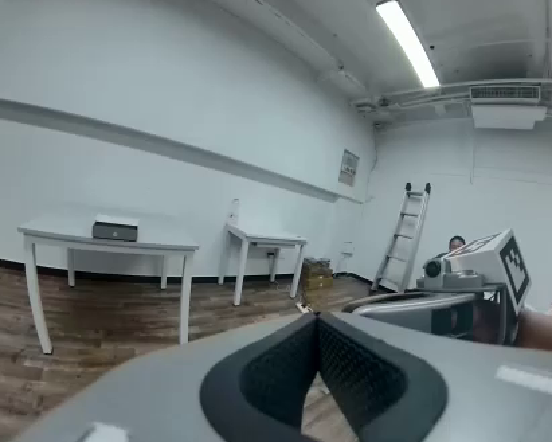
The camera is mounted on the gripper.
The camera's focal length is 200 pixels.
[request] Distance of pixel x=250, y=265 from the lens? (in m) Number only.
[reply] 2.62
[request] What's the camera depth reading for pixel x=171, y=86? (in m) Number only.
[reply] 1.65
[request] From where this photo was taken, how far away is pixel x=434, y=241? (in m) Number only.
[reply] 2.36
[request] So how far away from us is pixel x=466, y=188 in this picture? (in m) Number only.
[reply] 2.05
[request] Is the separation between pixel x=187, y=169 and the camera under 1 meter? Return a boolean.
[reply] false
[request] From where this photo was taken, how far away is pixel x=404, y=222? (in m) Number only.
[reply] 2.79
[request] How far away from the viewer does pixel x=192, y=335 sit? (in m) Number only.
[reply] 1.46
